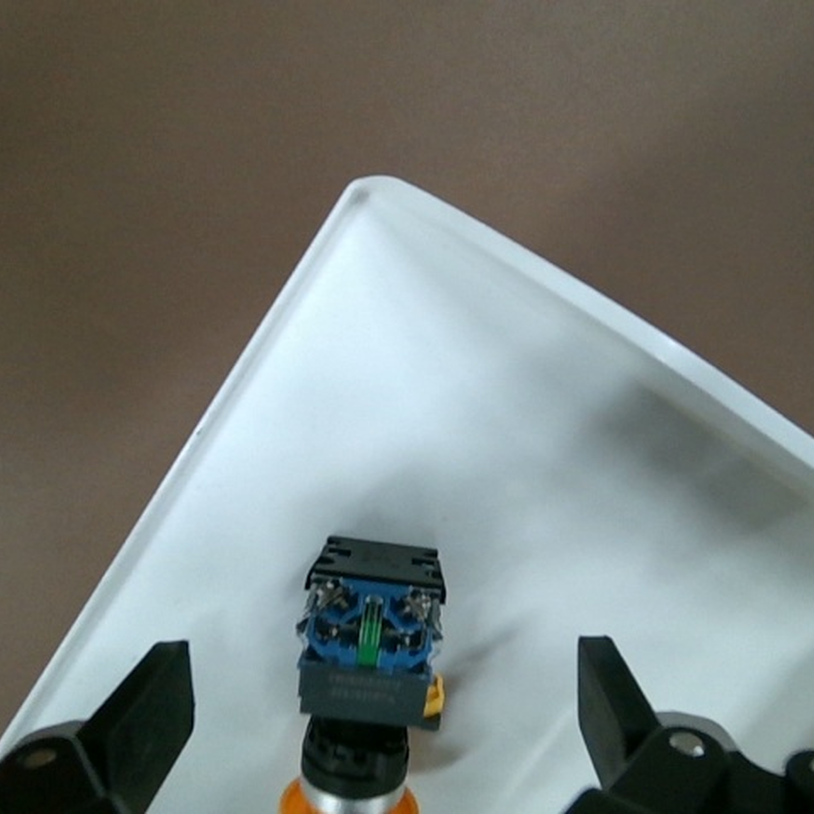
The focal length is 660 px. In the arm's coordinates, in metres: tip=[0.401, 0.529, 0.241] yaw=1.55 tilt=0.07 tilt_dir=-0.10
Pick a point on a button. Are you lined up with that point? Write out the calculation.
Button: pixel (377, 687)
Where the gripper would land: (384, 648)
Offset right in the image ≈ -0.002 m
Offset up in the image ≈ -0.008 m
Image right, in the arm's axes = (cos(yaw), sin(yaw)) = (cos(1.55), sin(1.55)) = (0.021, 1.000)
Image up, in the arm's axes = (-sin(yaw), cos(yaw)) = (-1.000, 0.021)
Move = offset right × image right + offset up × image up = -0.002 × (0.021, 1.000) + (-0.008) × (-1.000, 0.021) = (0.008, -0.002) m
Target = tip + move = (0.401, 0.529) + (0.008, -0.002) = (0.409, 0.527) m
Distance to move = √(0.008² + (-0.002)²) = 0.008 m
Lined up (within 0.02 m)? 0.008 < 0.02, so yes
